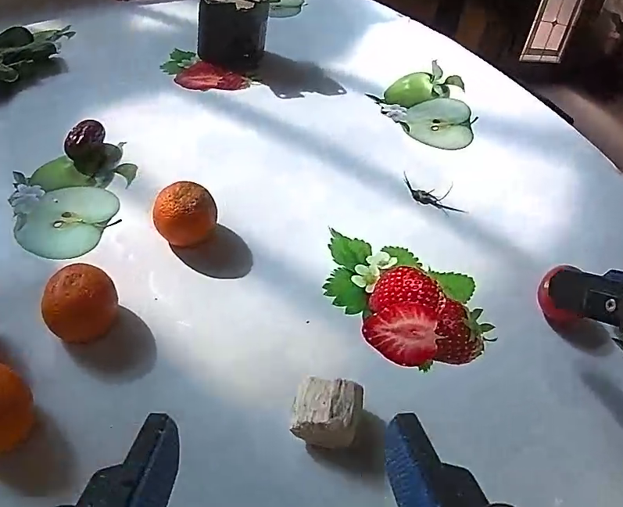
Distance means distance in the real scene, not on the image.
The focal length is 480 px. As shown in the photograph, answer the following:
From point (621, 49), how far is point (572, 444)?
13.256ft

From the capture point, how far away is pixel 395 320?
0.717 ft

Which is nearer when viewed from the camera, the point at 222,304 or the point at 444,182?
the point at 222,304

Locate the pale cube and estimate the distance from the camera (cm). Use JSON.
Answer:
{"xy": [326, 411], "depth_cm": 15.9}

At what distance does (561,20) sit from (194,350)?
9.881ft

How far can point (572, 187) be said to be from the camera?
290mm

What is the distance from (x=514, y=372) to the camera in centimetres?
20.8

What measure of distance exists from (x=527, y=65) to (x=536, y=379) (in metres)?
2.762

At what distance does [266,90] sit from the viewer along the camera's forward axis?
352mm

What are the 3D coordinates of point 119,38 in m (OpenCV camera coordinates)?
(-0.176, -0.207, 0.398)

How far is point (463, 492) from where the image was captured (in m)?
0.081

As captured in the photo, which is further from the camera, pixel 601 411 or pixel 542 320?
pixel 542 320

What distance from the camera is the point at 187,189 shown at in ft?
0.726

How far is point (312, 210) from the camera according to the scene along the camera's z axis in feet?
0.862

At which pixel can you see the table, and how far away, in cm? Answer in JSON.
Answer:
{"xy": [254, 272], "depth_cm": 22.6}

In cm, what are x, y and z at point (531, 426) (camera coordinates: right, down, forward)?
(10.0, 7.4, 18.9)

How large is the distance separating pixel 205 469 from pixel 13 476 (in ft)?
0.247

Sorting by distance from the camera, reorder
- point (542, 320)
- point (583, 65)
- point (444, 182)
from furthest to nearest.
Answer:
point (583, 65), point (444, 182), point (542, 320)

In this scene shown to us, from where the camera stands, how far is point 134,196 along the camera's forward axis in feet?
0.822
